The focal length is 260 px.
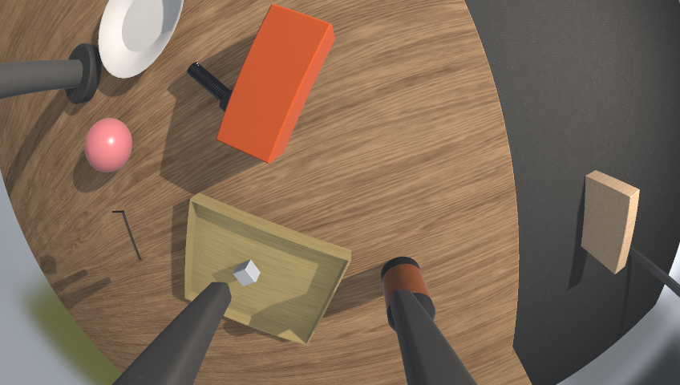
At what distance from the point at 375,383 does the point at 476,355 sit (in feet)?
0.640

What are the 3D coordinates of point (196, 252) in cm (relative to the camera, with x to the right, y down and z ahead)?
(-19.0, 7.9, 30.1)

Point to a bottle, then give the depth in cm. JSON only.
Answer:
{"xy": [407, 279], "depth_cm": 25.2}

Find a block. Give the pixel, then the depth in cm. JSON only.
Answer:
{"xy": [275, 83], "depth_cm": 18.5}

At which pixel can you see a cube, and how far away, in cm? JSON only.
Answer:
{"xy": [246, 273], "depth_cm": 28.0}

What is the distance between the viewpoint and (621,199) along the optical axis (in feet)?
2.816

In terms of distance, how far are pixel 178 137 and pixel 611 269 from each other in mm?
2215

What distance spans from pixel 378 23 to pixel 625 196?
1705mm

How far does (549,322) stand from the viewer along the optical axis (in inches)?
63.75

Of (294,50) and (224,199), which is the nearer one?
(294,50)

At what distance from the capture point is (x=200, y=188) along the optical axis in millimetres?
274

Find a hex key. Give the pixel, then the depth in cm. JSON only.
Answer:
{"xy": [129, 232], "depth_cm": 29.9}

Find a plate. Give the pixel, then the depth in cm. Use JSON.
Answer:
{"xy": [135, 34], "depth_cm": 20.6}

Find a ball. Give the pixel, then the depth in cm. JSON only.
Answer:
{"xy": [108, 145], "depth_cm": 20.4}

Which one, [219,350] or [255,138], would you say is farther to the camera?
[219,350]

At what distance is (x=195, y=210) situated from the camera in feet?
0.902

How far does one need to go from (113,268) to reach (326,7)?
527 mm

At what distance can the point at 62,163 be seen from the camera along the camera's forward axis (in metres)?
0.269

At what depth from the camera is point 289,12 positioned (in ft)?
0.543

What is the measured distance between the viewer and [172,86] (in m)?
0.234

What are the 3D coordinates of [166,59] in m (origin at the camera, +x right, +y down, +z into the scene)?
(-0.199, -0.152, 0.224)

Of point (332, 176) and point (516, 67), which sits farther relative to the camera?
point (516, 67)

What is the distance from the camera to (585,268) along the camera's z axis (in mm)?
1422
